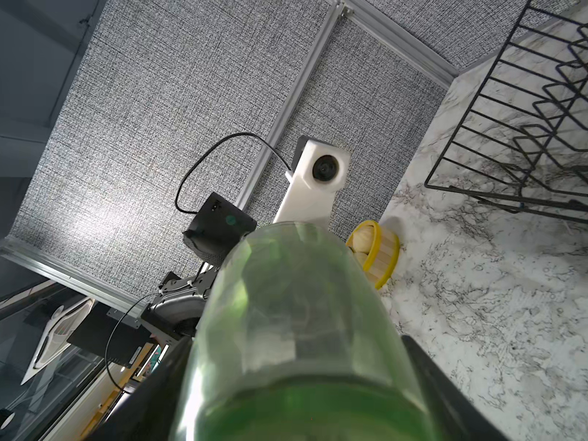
what depth is the surface at (381, 88) at
(Unit: cm) Just the number. -> 75
what depth is the surface at (192, 164) at
(Unit: cm) Just the number. -> 74
what depth is the surface at (359, 119) at
(Unit: cm) Just the number. -> 76
what depth is the surface at (373, 266) at
(Unit: cm) Just the number. -> 57
what depth is the surface at (119, 178) at
(Unit: cm) Just the number. -> 73
